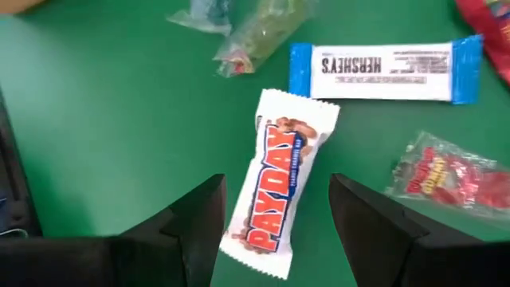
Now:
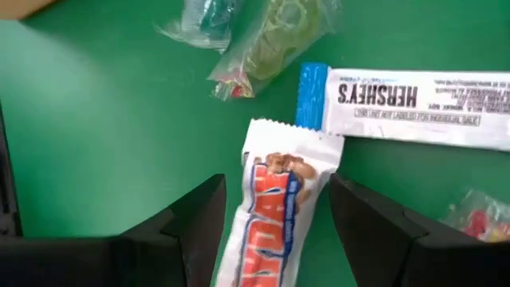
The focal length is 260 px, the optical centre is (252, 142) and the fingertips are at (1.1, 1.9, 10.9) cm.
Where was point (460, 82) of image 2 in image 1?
[411, 52]
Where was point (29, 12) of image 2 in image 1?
[24, 8]
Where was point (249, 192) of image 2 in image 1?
[262, 147]
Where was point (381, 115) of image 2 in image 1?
[355, 81]
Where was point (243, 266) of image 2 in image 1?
[255, 206]
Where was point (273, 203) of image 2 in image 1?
[282, 156]
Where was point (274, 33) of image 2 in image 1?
[268, 19]
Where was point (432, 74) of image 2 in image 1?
[390, 47]
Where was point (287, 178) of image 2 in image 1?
[293, 136]
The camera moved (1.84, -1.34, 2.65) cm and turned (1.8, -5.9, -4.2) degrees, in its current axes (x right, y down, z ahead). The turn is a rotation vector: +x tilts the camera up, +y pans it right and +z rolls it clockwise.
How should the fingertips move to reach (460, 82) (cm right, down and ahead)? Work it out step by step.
In image 1: (411, 52)
Lens distortion: small
With the camera's turn undone = (411, 52) rotated by (-1.8, 5.9, 4.2) degrees = (455, 68)
Shift in y = 68 - 82 = -14 px
Pixels from centre = 68 - 142 = -74 px
Depth = (focal length × move down - pixels from centre × move ahead) / shift = (260 × (-1.34) - (-74) × 2.65) / (-14) = (-348.4 - (-196.1)) / (-14) = -152.3 / (-14) = 10.9 cm
Right of the camera = (x - centre x) × depth / focal length = (460 - 252) × 10.9 / 260 = 8.7 cm
Down from the camera = (y - centre y) × depth / focal length = (82 - 142) × 10.9 / 260 = -2.5 cm
From the fingertips = (right, down, depth) - fingertips = (8.7, -2.5, 10.9) - (1.1, 1.9, 10.9) = (7.6, -4.4, 0.0) cm
Between the fingers? no
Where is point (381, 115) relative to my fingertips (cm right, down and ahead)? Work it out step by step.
In image 1: (355, 81)
Lens distortion: small, but the parallax is too slight for a reliable depth
Depth by eye ≈ 10.8 cm
Right of the camera = (x - centre x) × depth / focal length = (381 - 252) × 10.8 / 260 = 5.4 cm
Down from the camera = (y - centre y) × depth / focal length = (115 - 142) × 10.8 / 260 = -1.1 cm
From the fingertips = (right, down, depth) - fingertips = (5.4, -1.1, 10.8) - (1.1, 1.9, 10.9) = (4.3, -3.0, -0.1) cm
Between the fingers? no
